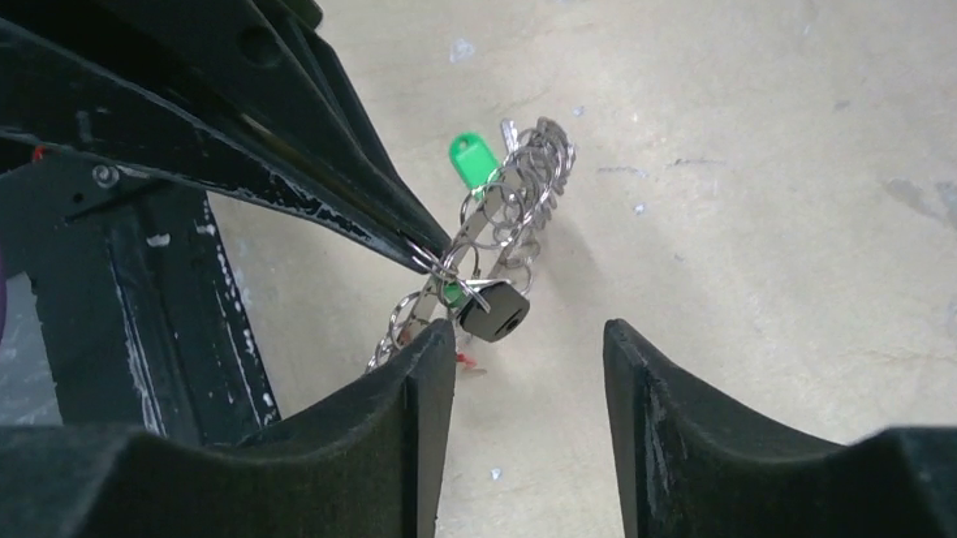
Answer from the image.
fingertip-to-black-tagged key at x=488, y=325 distance (mm): 49
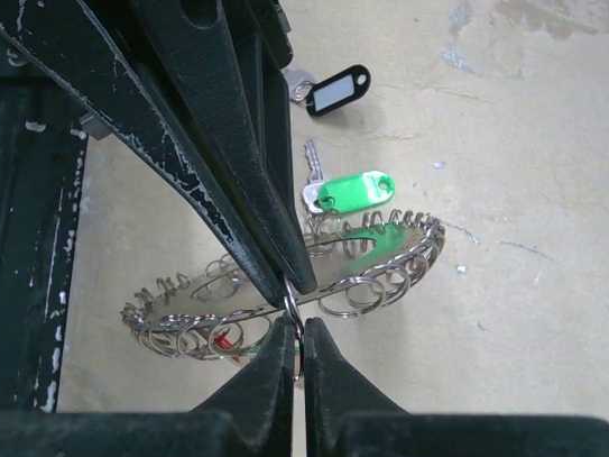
fingertip-to-green key tag at x=350, y=193 distance (mm): 153
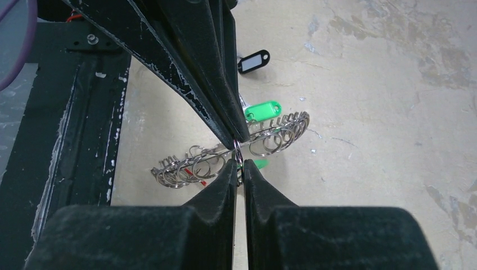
fingertip-to-green key tag at x=260, y=112 distance (mm): 149
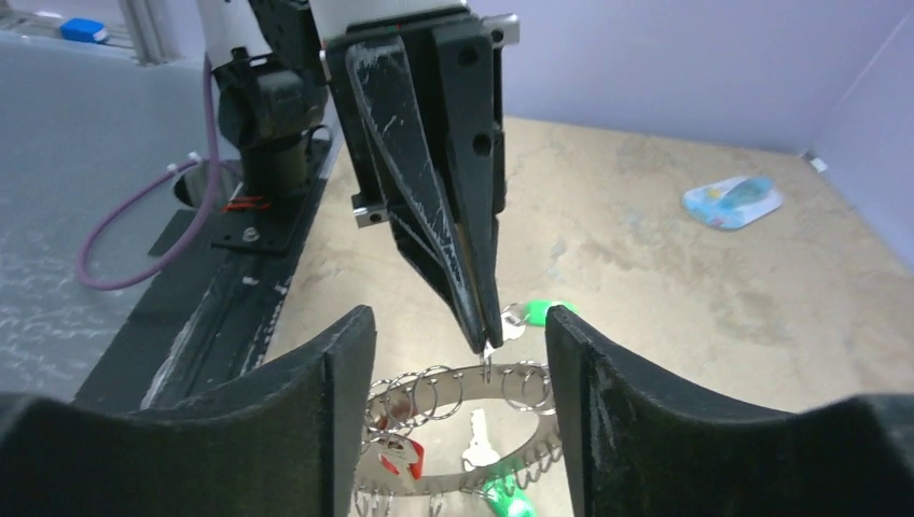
fingertip-to-green-tagged key at x=531, y=322 distance (mm): 276
